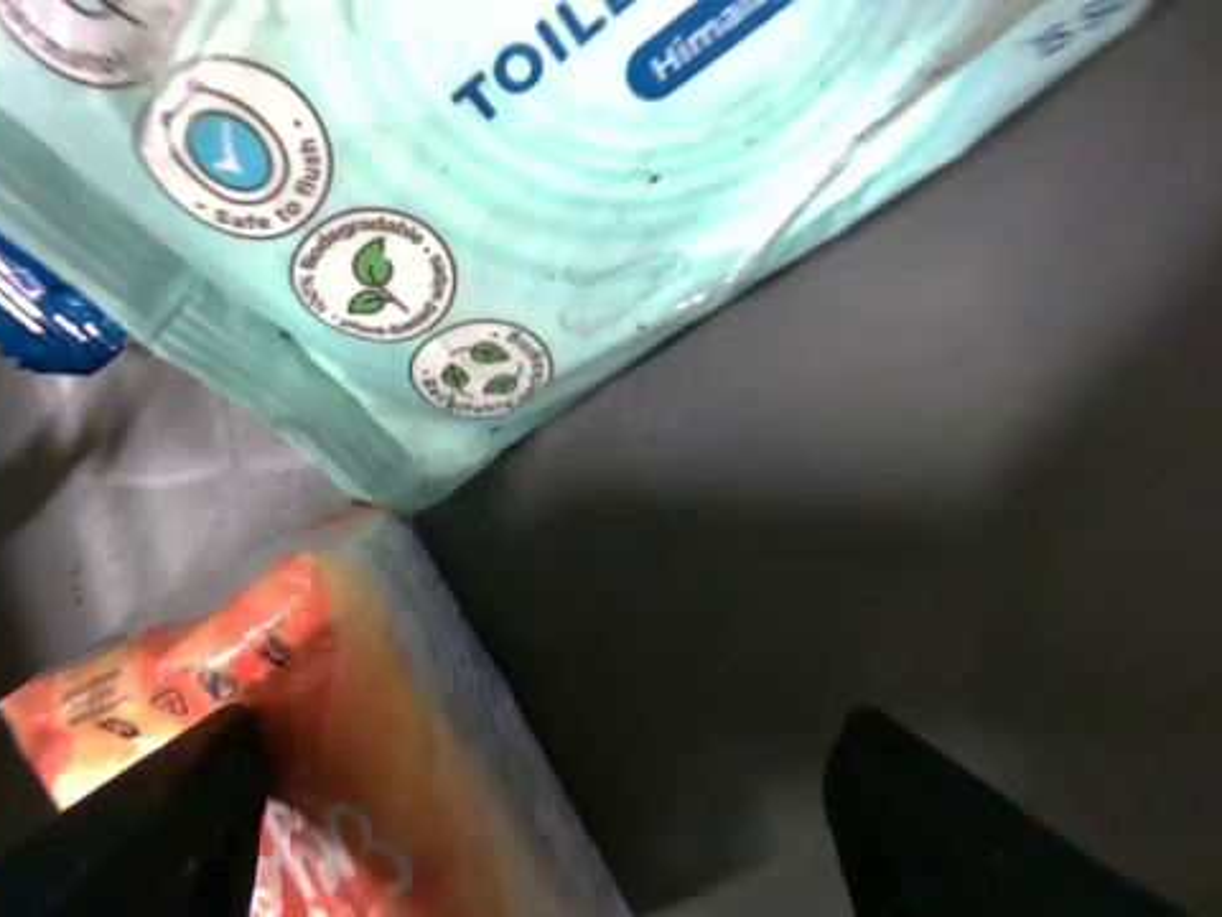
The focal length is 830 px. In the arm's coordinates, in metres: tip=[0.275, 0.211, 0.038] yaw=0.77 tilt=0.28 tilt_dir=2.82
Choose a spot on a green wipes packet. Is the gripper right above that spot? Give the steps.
Green wipes packet: at (400, 205)
Spot straight below the gripper: (553, 670)
Gap right in the image ≈ -0.009 m
Gap up in the image ≈ 0.059 m
Image right, in the arm's axes = (cos(yaw), sin(yaw)) = (cos(0.77), sin(0.77)) = (0.718, 0.696)
Image up, in the arm's axes = (-sin(yaw), cos(yaw)) = (-0.696, 0.718)
Move = gap right · image right + gap up · image up = -0.009 · (0.718, 0.696) + 0.059 · (-0.696, 0.718) = (-0.048, 0.036) m
Target = tip + move = (0.275, 0.211) + (-0.048, 0.036) = (0.227, 0.247) m
Distance to move = √((-0.048)² + 0.036²) = 0.060 m
Lined up (within 0.02 m)? 0.060 ≥ 0.02, so no
